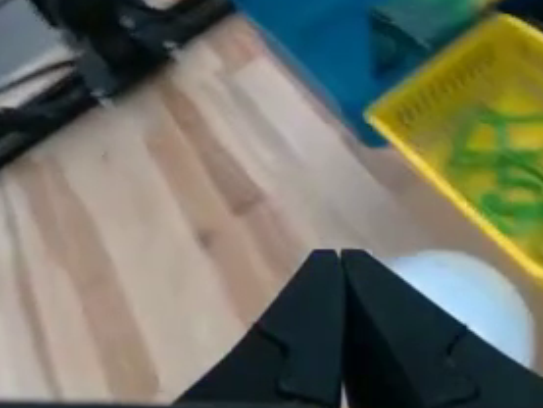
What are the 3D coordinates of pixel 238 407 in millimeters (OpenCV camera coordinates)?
(-2, 11, 37)

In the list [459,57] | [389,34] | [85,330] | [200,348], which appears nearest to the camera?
[459,57]

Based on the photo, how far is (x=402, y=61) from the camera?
1.410 feet

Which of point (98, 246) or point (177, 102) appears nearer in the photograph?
point (98, 246)

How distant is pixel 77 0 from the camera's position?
710mm

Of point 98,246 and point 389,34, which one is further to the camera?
point 98,246

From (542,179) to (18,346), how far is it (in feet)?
1.708

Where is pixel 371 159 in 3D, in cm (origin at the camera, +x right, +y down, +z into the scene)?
(9.8, -4.4, 62.3)

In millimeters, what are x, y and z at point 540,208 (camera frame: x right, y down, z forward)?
(160, 3, 380)

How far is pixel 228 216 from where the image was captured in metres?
0.648

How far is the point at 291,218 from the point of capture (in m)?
0.618

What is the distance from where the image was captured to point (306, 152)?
0.656 meters

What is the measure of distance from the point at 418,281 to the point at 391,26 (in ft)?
0.554

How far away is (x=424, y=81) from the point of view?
0.386m

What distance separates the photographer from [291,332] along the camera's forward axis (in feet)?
0.243

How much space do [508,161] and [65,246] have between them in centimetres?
49.0

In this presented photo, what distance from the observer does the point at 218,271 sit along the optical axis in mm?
615

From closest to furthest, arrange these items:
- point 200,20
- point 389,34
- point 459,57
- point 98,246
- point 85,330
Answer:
point 459,57, point 389,34, point 85,330, point 98,246, point 200,20

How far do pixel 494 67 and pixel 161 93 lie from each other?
18.98 inches

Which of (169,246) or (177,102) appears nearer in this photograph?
(169,246)

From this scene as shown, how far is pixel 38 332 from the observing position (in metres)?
0.653

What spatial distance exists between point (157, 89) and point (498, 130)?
1.636 ft

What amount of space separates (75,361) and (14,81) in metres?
0.478
